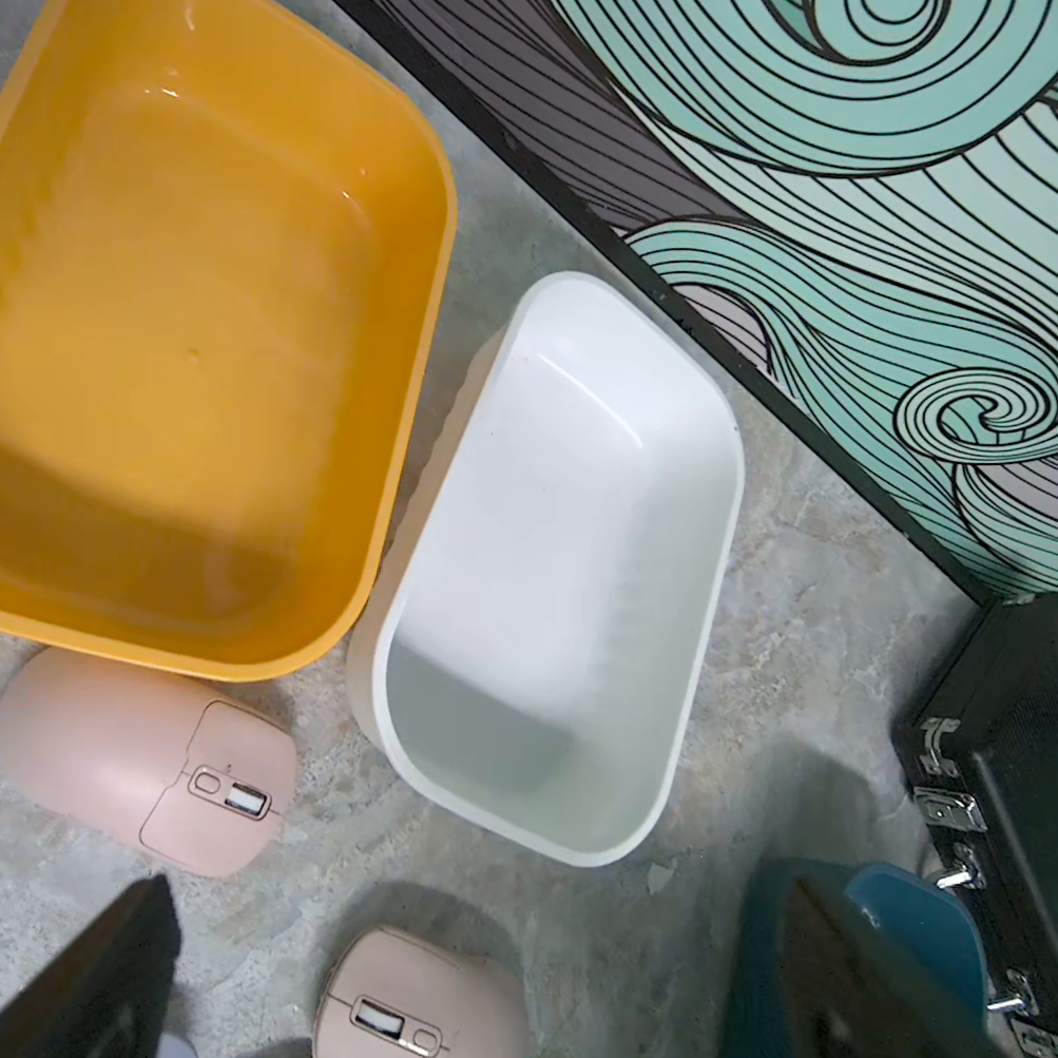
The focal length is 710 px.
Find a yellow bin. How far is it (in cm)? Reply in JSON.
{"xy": [134, 414], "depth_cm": 29.5}
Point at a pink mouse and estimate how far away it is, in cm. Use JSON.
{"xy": [127, 748], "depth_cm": 24.9}
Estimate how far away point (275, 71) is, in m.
0.308
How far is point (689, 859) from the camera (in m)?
0.414
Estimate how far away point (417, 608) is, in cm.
35.1
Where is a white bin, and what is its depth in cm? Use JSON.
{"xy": [527, 642], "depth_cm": 38.0}
